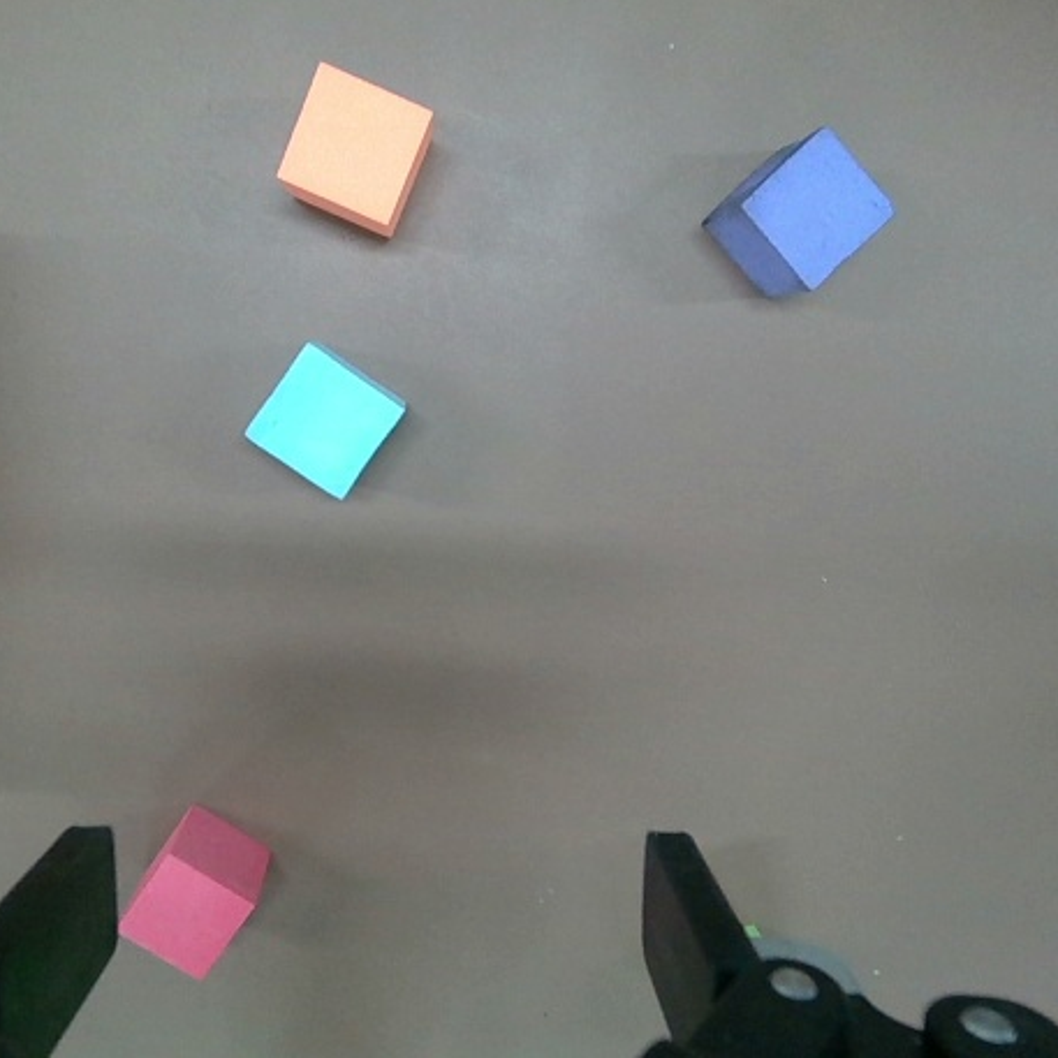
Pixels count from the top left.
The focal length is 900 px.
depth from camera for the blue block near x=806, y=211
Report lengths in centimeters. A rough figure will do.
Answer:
Roughly 45 cm from the viewpoint.
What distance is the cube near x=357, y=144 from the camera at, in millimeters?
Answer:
I'd estimate 439 mm.
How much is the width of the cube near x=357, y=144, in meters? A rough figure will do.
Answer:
0.06 m or so.
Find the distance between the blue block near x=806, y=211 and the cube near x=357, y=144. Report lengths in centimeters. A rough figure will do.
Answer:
About 23 cm.
